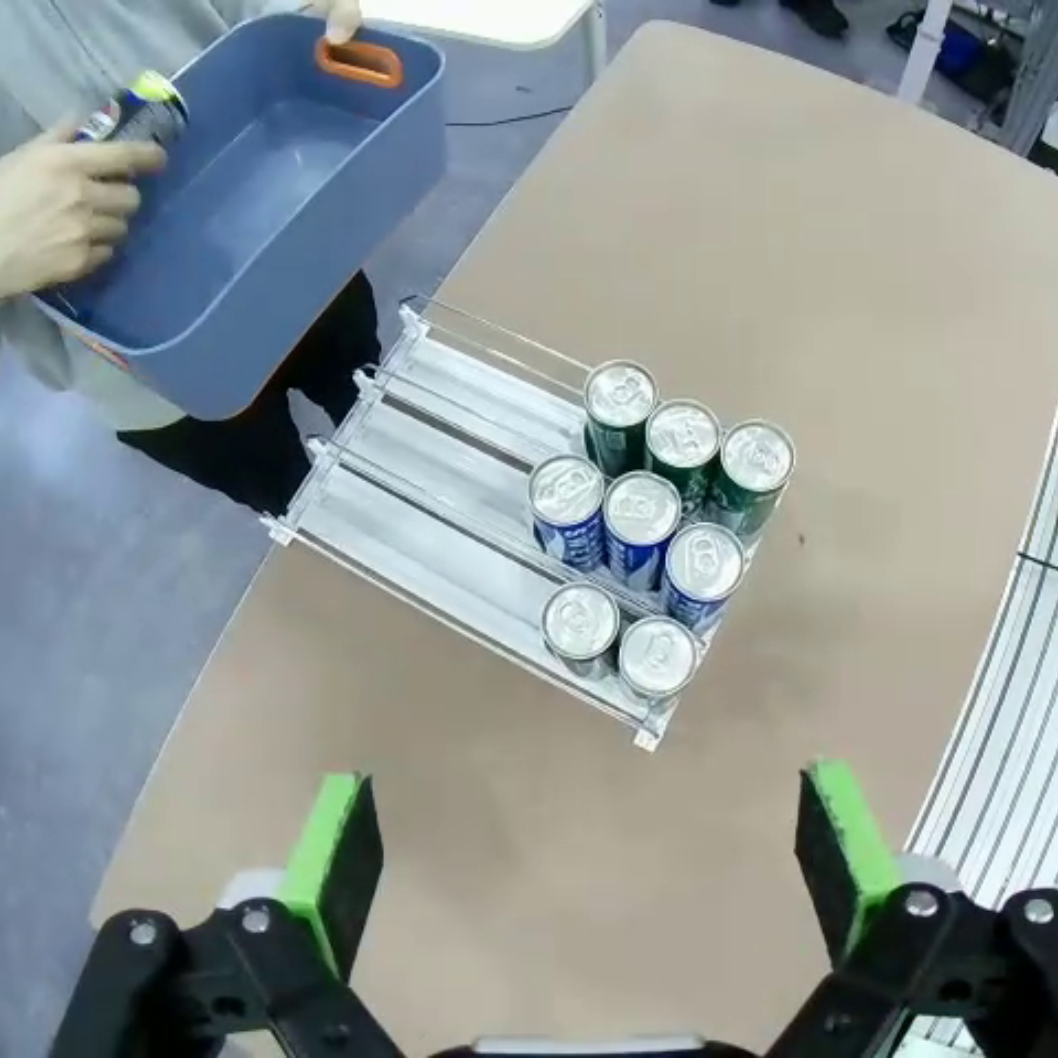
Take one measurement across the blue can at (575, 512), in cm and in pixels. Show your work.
Actual size ≈ 4.5 cm
Opposite edges: (532, 512), (600, 512)
Size in pixels = 600 − 532 = 68 px
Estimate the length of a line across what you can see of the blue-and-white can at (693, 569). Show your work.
Actual size ≈ 4.8 cm
Opposite edges: (669, 553), (732, 594)
Size in pixels = √((732 − 669)² + (594 − 553)²) = 75 px
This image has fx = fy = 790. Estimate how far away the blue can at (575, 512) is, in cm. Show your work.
Depth = focal length × actual size / size in pixels = 790 × 4.5 / 68 = 52.3 cm
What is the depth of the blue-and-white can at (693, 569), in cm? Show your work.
Depth = focal length × actual size / size in pixels = 790 × 4.8 / 75 = 50.6 cm
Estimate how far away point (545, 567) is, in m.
0.652
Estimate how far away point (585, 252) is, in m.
0.748
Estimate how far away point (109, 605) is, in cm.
158.2
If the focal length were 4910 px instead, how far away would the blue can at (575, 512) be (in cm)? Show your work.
Depth = focal length × actual size / size in pixels = 4910 × 4.5 / 68 = 324.9 cm
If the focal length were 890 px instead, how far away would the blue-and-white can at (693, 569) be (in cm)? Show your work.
Depth = focal length × actual size / size in pixels = 890 × 4.8 / 75 = 57.0 cm
